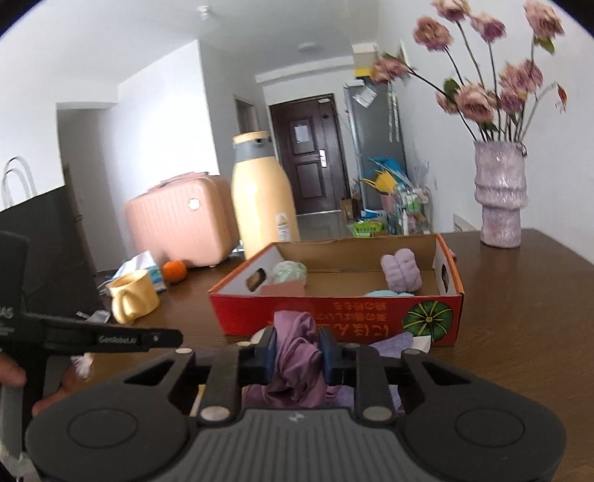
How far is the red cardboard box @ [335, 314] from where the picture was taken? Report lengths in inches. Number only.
12
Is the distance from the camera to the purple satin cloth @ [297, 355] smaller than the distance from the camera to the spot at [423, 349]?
yes
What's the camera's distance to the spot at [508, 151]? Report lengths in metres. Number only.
0.41
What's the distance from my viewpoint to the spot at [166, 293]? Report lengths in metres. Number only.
0.60
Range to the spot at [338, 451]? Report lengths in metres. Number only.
0.04
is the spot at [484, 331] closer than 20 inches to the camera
yes
